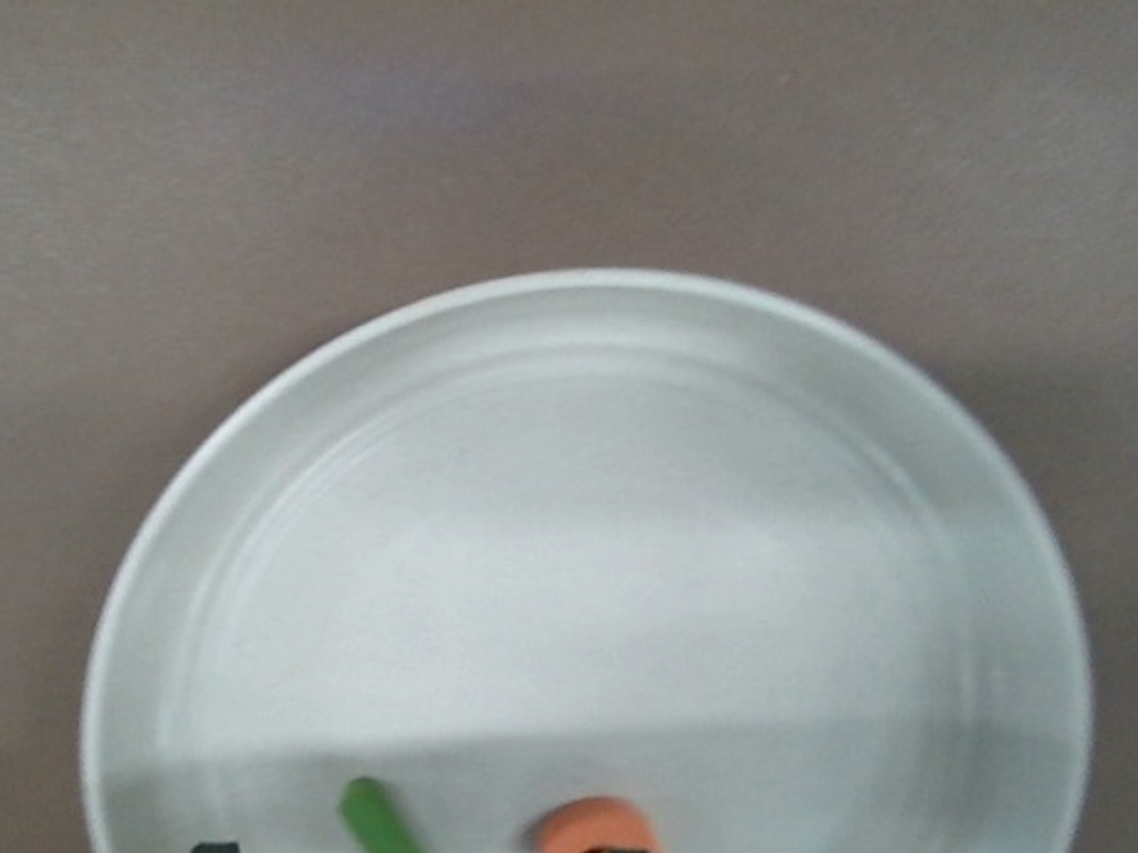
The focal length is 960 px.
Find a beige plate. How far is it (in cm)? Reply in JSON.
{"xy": [312, 569], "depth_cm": 19.8}
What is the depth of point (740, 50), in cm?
18.1
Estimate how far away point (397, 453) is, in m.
0.19
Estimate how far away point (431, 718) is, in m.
0.21
